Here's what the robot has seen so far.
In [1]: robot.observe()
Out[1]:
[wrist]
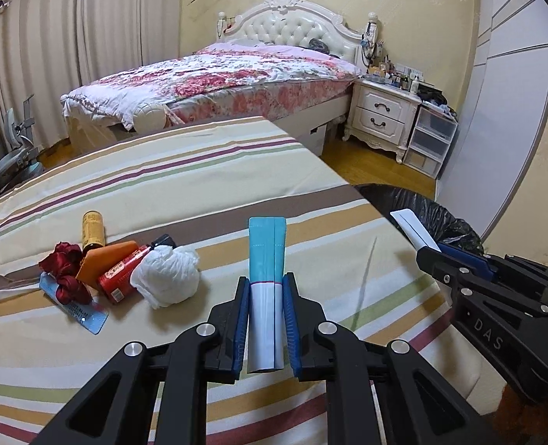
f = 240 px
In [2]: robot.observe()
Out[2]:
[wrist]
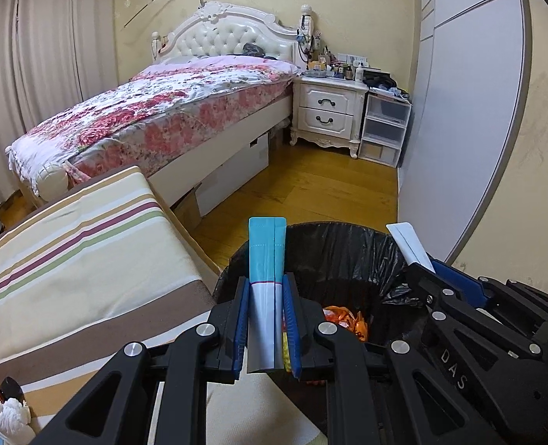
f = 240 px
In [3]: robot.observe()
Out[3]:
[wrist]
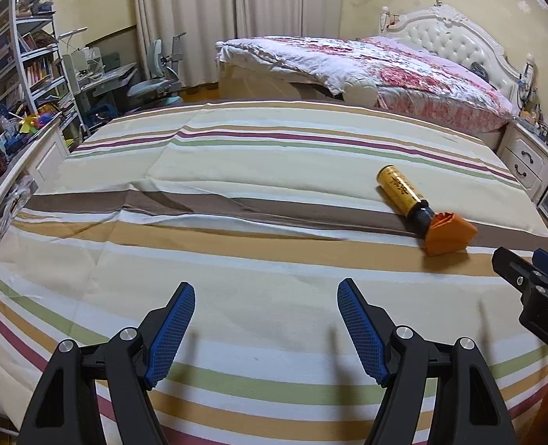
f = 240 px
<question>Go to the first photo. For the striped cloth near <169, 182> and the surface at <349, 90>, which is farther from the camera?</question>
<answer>surface at <349, 90></answer>
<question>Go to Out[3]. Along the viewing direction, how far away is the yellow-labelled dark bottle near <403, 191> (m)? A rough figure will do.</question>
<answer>0.2</answer>
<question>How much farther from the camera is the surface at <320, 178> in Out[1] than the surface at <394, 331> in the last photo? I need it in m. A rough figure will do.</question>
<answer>0.2</answer>
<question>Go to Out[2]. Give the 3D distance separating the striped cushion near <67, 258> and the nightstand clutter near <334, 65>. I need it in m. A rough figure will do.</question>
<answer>2.0</answer>
